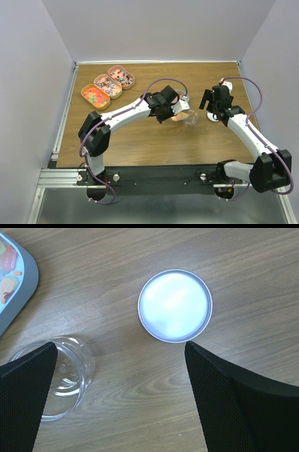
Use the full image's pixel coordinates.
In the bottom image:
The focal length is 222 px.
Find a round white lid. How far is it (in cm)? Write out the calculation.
Position in the image: (175, 305)
Edges: (138, 306), (212, 306)
Size in the image = 212 - 138 = 74 px
Actual size ≈ 8.7 cm
Depth = focal length × actual size / size in the image = 222 × 8.7 / 74 = 26.1 cm
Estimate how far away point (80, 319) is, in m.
0.278
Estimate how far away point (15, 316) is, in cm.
28.4
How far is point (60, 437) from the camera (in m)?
0.283
